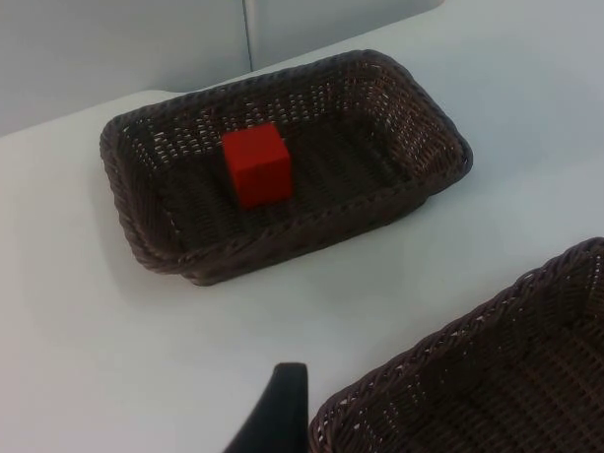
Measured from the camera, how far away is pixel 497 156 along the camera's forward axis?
60.5cm

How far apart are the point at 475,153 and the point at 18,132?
18.68 inches

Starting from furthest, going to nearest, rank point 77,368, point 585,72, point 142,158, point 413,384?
1. point 585,72
2. point 142,158
3. point 77,368
4. point 413,384

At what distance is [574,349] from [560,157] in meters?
0.222

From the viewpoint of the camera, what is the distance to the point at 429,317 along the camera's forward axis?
19.26 inches

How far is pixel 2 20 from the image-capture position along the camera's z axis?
0.563 meters

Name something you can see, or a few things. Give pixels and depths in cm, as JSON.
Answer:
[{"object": "red cube", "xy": [256, 165], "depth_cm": 50.8}]

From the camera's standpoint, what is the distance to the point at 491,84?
677mm

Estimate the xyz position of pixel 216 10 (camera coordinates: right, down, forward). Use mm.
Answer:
(-92, -233, 661)

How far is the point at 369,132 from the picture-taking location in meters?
0.607

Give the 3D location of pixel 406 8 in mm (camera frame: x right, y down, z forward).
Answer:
(135, -282, 791)

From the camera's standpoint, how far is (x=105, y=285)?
51.9 cm

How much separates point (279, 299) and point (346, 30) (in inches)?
16.25

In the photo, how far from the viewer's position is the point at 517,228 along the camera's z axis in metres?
0.545

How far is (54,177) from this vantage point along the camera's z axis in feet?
1.976

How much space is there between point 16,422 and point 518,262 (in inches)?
16.48

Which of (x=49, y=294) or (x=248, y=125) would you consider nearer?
(x=49, y=294)
